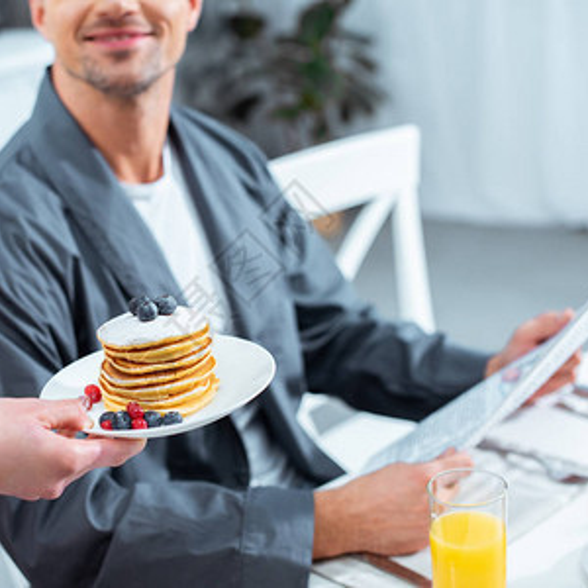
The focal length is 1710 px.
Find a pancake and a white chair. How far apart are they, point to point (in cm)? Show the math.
Pancake: at (157, 363), depth ≈ 152.4 cm
White chair: at (377, 200), depth ≈ 278.0 cm
Difference across the image ≈ 37.8 cm
Depth difference = 278.0 - 152.4 = 125.6 cm
Distance = √(difference across the image² + depth difference²) = √(37.8² + 125.6²) = 131.2 cm
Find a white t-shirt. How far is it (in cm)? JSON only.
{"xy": [204, 296], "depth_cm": 215.4}
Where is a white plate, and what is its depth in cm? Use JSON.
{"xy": [230, 396], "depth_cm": 150.3}
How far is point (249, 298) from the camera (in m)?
2.195
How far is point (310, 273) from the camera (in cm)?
235.0
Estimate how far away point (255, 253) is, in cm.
227.9
